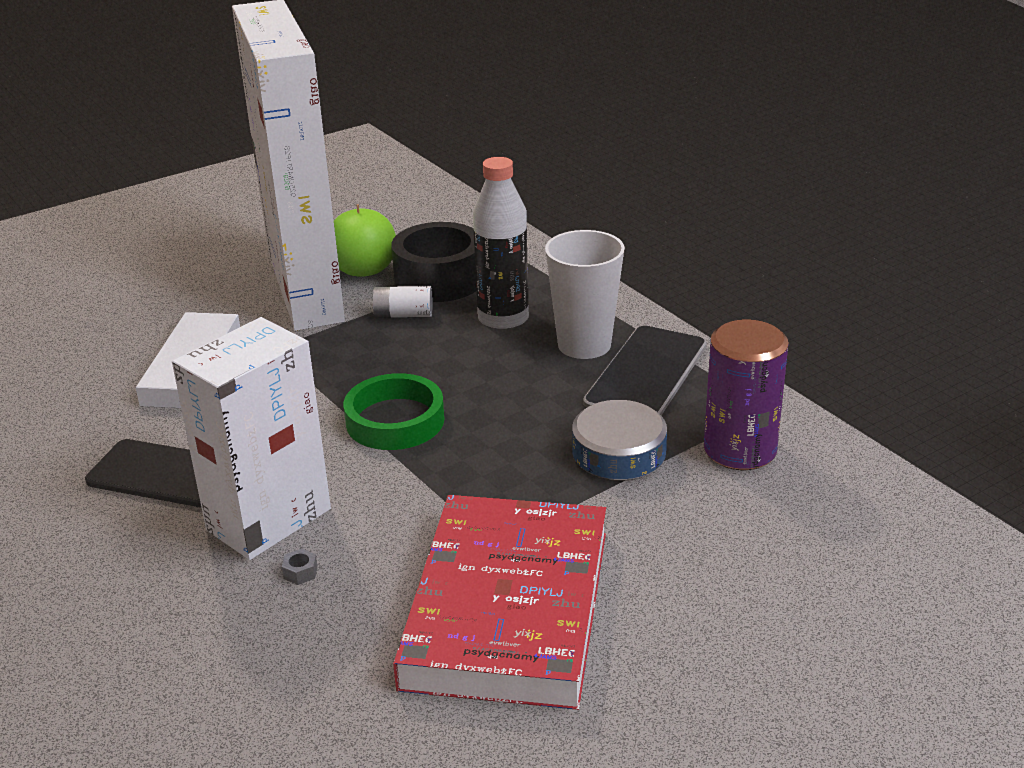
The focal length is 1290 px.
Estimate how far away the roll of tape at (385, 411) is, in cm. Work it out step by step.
Actual size: about 9.3 cm
Edge pixels: (344, 411), (443, 411)
Size in the image = 443 - 344 = 99 px
Distance from the camera = focal length * actual size / size in the image = 1290 * 9.3 / 99 = 121.2 cm
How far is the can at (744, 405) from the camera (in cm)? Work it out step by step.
Actual size: about 13.3 cm
Edge pixels: (740, 469), (750, 320)
Size in the image = sqrt((750 - 740)^2 + (469 - 320)^2) = 149 px
Distance from the camera = focal length * actual size / size in the image = 1290 * 13.3 / 149 = 115.1 cm
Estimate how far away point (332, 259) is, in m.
1.34
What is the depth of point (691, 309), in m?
2.71
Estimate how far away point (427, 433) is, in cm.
119.7
